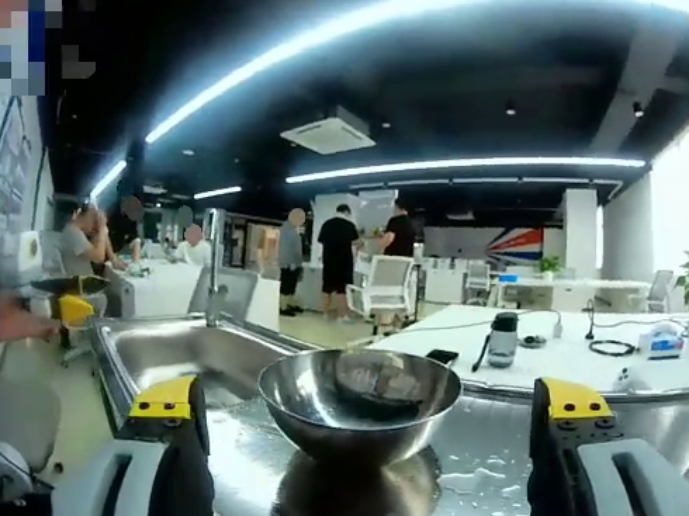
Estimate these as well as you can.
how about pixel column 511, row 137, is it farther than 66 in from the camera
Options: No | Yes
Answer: Yes
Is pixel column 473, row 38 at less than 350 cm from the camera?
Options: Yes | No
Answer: Yes
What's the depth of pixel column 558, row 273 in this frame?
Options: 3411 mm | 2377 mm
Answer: 3411 mm
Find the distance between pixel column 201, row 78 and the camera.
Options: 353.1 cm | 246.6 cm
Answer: 246.6 cm
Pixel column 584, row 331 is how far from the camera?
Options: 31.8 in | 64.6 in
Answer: 31.8 in
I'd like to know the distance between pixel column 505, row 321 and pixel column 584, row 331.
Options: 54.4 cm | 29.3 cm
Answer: 54.4 cm
